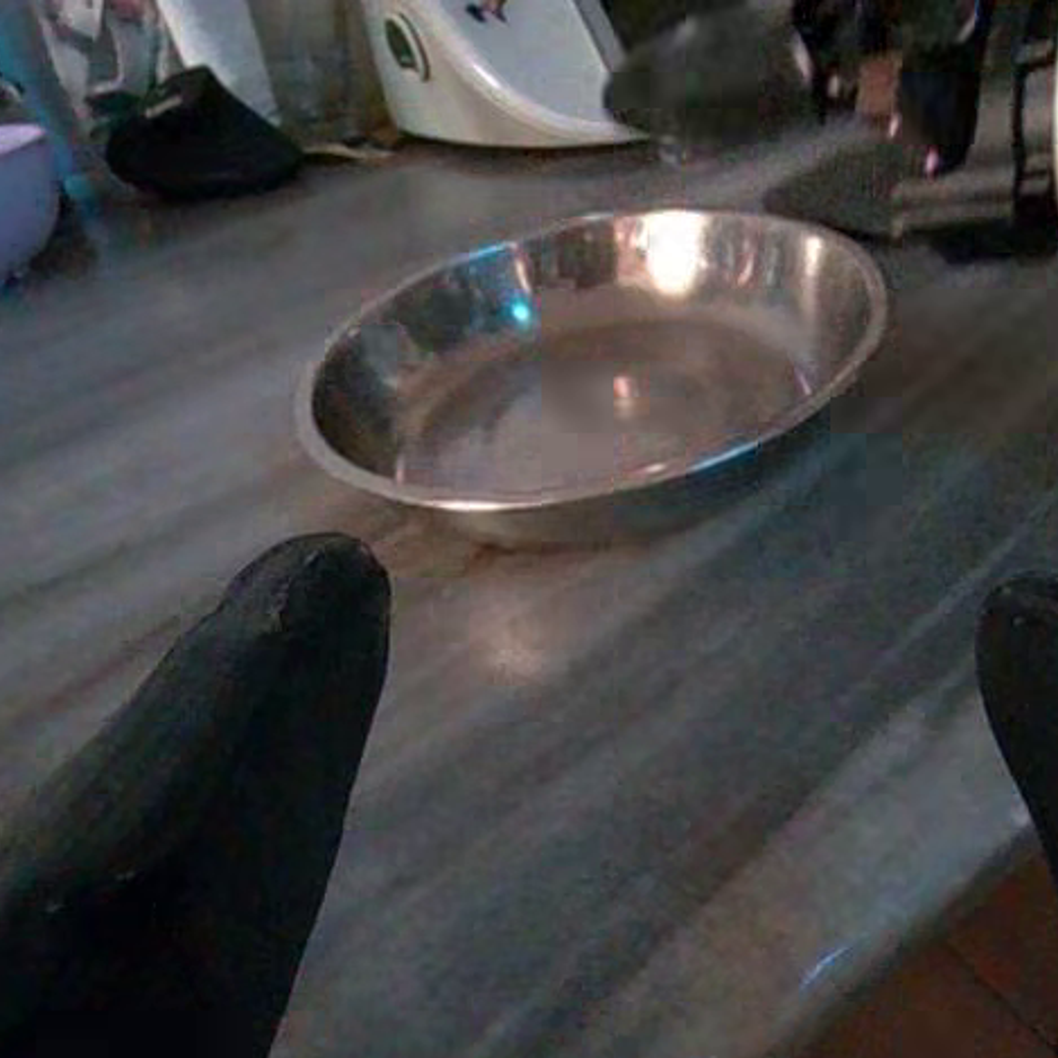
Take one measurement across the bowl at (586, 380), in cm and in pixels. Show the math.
Real size ≈ 14.4 cm
Opposite edges: (302, 440), (885, 318)
Size in the image = √((885 - 302)² + (440 - 318)²) = 596 px
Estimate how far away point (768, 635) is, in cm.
17.6
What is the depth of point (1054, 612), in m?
0.089
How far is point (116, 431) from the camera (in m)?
0.298
